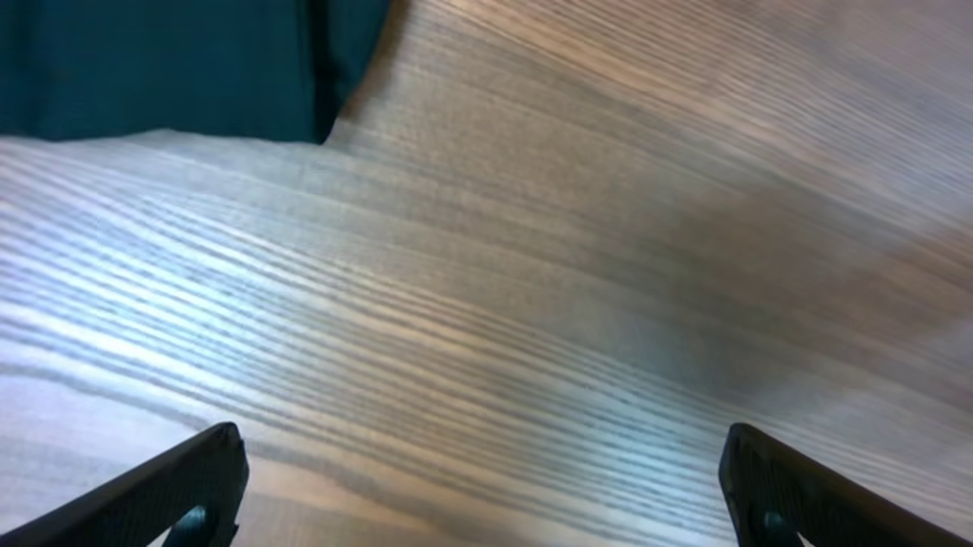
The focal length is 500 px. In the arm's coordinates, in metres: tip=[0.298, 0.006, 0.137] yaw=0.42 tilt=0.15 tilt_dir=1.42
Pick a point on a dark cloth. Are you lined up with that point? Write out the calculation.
Dark cloth: pixel (215, 67)
Going straight down, the gripper lands at: (460, 243)
Gap right in the image ~ -0.089 m
Gap up in the image ~ 0.076 m
Image right, in the arm's axes = (cos(yaw), sin(yaw)) = (cos(0.42), sin(0.42)) = (0.913, 0.408)
Image up, in the arm's axes = (-sin(yaw), cos(yaw)) = (-0.408, 0.913)
Move = gap right * image right + gap up * image up = -0.089 * (0.913, 0.408) + 0.076 * (-0.408, 0.913) = (-0.112, 0.033) m
Target = tip + move = (0.298, 0.006) + (-0.112, 0.033) = (0.186, 0.039) m
Length of the move = sqrt((-0.112)**2 + 0.033**2) = 0.117 m
Lined up (within 0.02 m)? 0.117 >= 0.02, so no
